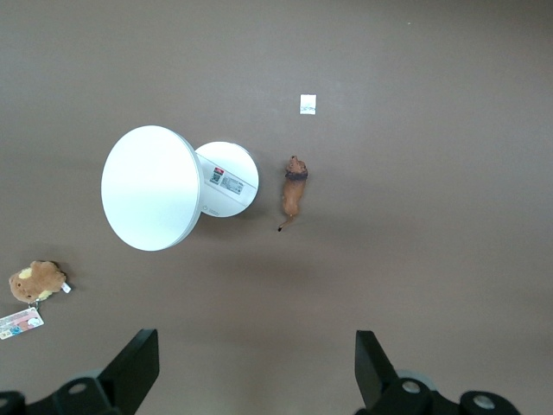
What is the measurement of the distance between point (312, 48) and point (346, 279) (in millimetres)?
381

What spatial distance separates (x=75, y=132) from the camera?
1.752 ft

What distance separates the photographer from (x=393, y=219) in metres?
0.563

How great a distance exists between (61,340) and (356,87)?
67.9cm

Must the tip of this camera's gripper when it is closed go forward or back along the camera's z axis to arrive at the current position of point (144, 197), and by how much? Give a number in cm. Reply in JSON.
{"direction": "forward", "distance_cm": 14.8}

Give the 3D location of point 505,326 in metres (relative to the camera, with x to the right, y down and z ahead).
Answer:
(0.412, 0.209, 0.603)

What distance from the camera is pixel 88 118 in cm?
52.9

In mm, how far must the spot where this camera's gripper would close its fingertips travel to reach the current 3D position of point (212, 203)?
383

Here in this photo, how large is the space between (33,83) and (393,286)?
0.677 metres

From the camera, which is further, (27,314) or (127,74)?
(27,314)

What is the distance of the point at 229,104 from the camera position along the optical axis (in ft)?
1.725

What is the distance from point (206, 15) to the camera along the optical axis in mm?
500

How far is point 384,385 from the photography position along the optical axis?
0.366 feet

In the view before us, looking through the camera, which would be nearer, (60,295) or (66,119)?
(66,119)

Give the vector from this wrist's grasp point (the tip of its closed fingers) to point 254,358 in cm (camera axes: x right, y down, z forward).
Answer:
(-3.5, 20.9, 45.1)

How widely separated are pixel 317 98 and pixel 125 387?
0.485 meters

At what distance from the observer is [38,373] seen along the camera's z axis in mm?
623

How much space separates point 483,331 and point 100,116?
29.80 inches

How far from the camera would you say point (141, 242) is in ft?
1.038

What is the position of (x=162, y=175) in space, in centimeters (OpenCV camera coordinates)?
(-10.6, -3.2, 30.5)

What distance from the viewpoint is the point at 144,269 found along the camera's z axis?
581mm

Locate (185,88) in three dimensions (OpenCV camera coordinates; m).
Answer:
(-0.147, -0.191, 0.521)

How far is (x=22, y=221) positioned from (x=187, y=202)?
0.441 metres

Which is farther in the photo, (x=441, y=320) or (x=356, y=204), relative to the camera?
(x=441, y=320)

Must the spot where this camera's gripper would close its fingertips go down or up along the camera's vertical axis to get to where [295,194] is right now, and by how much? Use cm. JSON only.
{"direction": "up", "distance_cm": 8.7}
